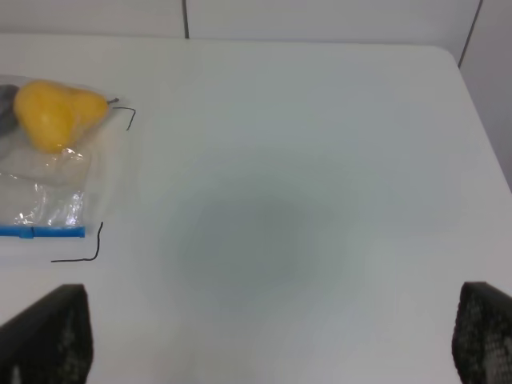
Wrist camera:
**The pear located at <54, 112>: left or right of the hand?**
left

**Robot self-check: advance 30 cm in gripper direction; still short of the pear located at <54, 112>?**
yep

